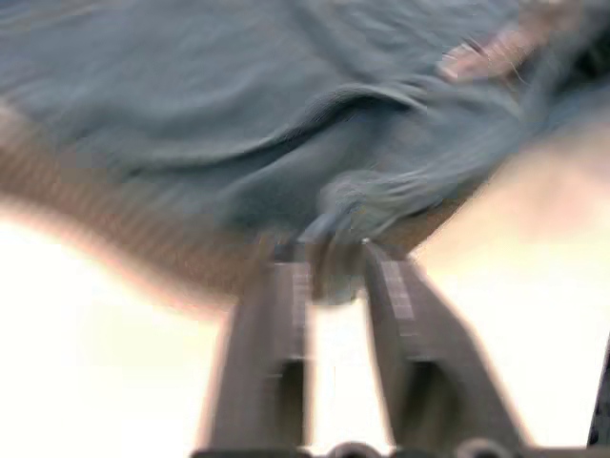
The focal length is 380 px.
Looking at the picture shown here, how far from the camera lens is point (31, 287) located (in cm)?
12.6

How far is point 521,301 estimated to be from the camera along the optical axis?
6.66 inches

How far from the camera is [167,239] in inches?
4.86

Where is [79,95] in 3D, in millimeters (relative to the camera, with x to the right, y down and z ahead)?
(-88, -52, 147)

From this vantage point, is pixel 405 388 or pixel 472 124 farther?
pixel 472 124

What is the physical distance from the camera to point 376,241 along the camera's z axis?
90mm

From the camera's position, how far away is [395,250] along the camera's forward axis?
0.09 metres

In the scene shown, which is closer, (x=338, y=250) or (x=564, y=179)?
(x=338, y=250)

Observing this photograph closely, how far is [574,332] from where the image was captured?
0.17 meters

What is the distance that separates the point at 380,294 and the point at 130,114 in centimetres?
12.6

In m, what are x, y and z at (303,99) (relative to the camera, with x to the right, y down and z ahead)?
(0.000, -0.059, 0.173)

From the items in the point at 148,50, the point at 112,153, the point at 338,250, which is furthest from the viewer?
the point at 148,50

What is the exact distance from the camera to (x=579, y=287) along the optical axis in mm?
182

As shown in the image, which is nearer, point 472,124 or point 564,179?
point 472,124

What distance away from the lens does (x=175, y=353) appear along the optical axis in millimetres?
124

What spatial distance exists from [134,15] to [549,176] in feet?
0.81

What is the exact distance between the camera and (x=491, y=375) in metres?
0.06

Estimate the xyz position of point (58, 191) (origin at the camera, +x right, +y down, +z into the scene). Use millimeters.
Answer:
(-83, -12, 125)

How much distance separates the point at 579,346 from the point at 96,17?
268 mm

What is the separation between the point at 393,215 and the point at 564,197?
16.1 cm

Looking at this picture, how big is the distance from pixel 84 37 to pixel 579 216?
0.27m

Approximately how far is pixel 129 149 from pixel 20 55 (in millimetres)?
68

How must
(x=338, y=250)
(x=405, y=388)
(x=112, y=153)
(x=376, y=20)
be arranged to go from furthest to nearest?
(x=376, y=20), (x=112, y=153), (x=338, y=250), (x=405, y=388)
